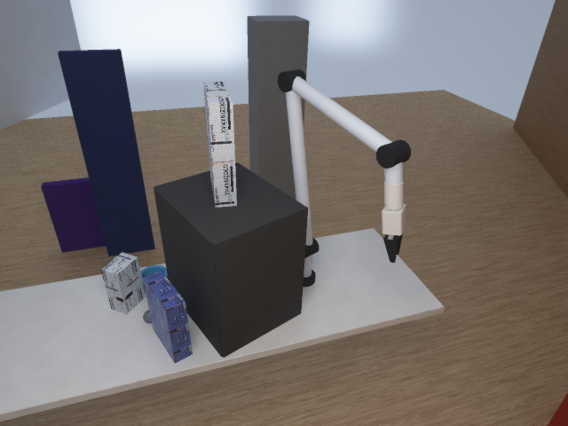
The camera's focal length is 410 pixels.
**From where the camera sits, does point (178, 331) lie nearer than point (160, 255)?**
yes

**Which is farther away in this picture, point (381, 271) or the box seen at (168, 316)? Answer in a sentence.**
When point (381, 271) and the box seen at (168, 316) are compared by camera distance, the farther is point (381, 271).

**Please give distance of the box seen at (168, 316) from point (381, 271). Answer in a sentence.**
The estimated distance from point (381, 271) to the box seen at (168, 316) is 0.83m.

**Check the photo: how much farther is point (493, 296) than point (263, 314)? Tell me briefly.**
Measured from the camera, point (493, 296) sits behind point (263, 314) by 1.33m.

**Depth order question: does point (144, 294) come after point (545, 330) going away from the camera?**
no

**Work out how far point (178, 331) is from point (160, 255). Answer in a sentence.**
A straight line from point (178, 331) to point (160, 255) would be 1.79m long.

